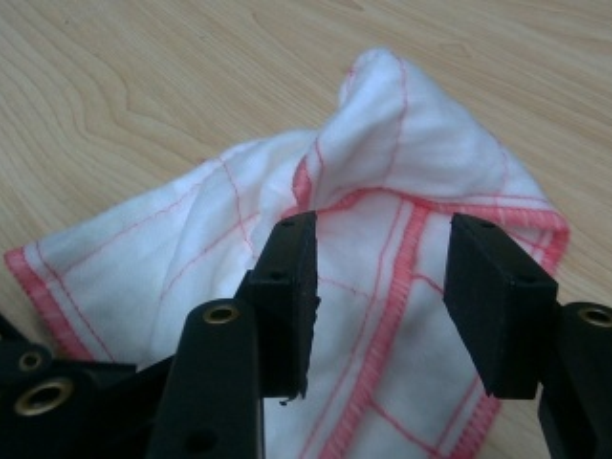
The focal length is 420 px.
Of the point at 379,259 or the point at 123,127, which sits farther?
the point at 123,127

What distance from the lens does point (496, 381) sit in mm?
74

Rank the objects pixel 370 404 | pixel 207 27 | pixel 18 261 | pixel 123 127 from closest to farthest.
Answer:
1. pixel 370 404
2. pixel 18 261
3. pixel 123 127
4. pixel 207 27

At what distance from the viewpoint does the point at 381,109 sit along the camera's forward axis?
13.4 cm

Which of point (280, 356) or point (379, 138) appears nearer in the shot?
point (280, 356)

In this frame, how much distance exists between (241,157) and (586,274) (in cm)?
15.1

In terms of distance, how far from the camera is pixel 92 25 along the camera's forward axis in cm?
30.5

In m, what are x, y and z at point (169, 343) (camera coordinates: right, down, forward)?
(-0.047, 0.040, 0.149)

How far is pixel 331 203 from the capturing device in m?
0.159

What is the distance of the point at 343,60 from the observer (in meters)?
0.252

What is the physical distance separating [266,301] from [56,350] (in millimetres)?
139

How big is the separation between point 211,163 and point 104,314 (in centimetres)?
7.8

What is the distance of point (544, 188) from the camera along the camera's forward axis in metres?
0.184

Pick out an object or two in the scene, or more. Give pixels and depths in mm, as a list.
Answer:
- cloth (396,173): 150 mm

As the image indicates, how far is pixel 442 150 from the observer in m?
0.144

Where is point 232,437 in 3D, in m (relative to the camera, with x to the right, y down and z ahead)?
(-0.008, 0.024, 0.048)

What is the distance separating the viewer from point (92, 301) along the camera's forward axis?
0.165 m

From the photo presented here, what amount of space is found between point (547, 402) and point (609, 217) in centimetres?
14.5
